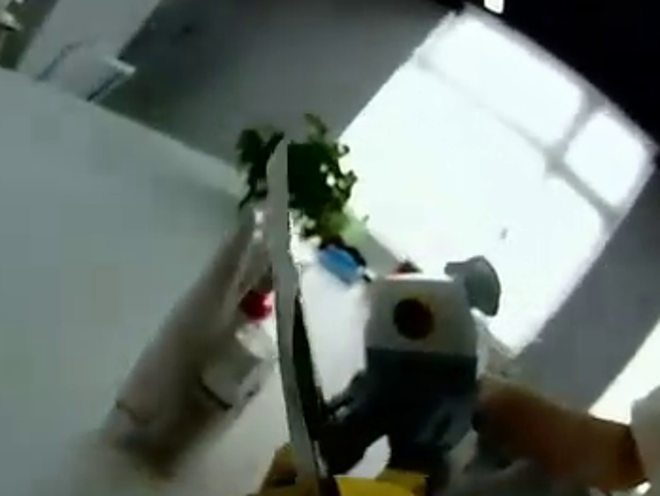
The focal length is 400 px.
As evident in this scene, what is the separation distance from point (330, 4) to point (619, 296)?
9.485ft

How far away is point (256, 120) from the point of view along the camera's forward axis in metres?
2.776

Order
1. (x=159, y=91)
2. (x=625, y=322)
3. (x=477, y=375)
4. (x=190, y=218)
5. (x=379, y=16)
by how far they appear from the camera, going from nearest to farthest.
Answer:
(x=477, y=375) < (x=190, y=218) < (x=625, y=322) < (x=379, y=16) < (x=159, y=91)

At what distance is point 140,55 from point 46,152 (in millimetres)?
3240

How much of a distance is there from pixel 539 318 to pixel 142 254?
2358mm

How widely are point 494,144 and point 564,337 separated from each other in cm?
128.9

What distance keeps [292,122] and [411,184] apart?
93.4cm

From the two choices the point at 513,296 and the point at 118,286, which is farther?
the point at 513,296

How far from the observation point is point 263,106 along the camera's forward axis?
2.771 metres

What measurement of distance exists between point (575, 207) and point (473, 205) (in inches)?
27.23

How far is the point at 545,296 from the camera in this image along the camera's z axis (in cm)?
221.9

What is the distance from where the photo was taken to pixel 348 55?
2.647m

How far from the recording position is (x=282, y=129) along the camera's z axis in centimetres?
272.6

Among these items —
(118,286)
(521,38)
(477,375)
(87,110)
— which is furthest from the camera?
(521,38)

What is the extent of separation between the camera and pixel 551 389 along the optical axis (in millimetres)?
2133

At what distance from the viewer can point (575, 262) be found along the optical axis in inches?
85.85

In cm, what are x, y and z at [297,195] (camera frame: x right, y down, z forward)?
(-8.3, -13.7, 104.6)

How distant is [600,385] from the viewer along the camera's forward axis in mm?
2032

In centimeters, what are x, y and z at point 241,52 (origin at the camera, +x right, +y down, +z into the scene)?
(-67.2, -155.6, 284.0)

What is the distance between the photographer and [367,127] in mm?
2598

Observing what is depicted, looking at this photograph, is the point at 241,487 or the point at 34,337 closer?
the point at 34,337

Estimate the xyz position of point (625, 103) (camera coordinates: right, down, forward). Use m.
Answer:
(2.049, -1.074, 2.107)
